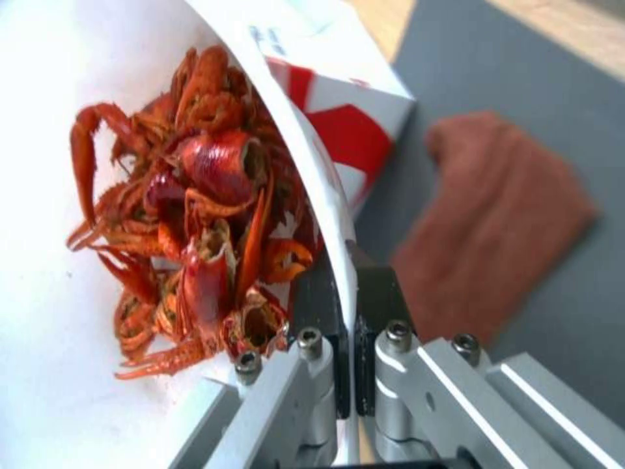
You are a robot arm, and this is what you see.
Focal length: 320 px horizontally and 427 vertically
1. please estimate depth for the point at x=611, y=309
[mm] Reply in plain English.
The estimated depth of the point at x=611, y=309 from the camera is 215 mm.
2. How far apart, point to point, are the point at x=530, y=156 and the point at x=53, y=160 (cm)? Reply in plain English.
The straight-line distance between the point at x=530, y=156 and the point at x=53, y=160 is 34 cm.
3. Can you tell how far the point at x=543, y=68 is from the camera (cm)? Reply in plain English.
The point at x=543, y=68 lies at roughly 25 cm from the camera.
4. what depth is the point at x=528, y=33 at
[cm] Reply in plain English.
From the lens, the point at x=528, y=33 is about 26 cm away.
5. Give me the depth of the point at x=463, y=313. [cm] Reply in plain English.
Along the camera's viewing axis, the point at x=463, y=313 is 31 cm out.
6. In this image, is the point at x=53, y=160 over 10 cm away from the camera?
Yes.
